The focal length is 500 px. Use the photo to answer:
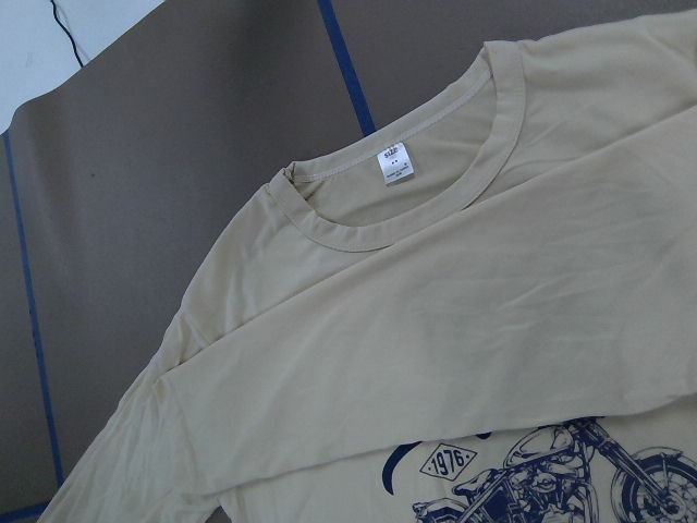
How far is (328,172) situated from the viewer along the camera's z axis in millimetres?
370

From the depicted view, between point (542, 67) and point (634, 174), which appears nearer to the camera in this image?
point (634, 174)

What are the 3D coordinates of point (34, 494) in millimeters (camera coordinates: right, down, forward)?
(-308, 228, 488)

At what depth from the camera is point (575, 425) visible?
0.283m

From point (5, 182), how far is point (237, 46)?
1.078 ft

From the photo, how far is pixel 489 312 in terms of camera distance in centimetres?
30.9

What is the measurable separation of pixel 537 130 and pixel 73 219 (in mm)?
433

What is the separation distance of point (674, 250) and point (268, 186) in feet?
0.876

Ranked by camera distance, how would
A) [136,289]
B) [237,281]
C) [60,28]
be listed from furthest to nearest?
[60,28] > [136,289] > [237,281]

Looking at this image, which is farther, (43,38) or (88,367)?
(43,38)

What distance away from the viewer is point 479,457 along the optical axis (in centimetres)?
30.5

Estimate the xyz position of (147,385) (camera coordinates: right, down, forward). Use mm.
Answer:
(-172, 106, 428)

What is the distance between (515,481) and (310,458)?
0.451 feet

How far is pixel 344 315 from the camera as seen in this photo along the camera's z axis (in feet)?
1.154

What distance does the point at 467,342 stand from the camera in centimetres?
31.2

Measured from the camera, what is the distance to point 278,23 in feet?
1.322

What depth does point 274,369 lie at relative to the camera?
373 mm

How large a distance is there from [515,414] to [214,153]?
0.305 meters

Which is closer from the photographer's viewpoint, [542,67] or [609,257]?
[609,257]

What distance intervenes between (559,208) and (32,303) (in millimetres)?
504

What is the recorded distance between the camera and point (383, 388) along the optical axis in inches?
13.12

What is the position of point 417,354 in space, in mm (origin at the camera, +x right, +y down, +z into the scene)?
(44, 61, 326)

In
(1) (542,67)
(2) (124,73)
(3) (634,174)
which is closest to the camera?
(3) (634,174)
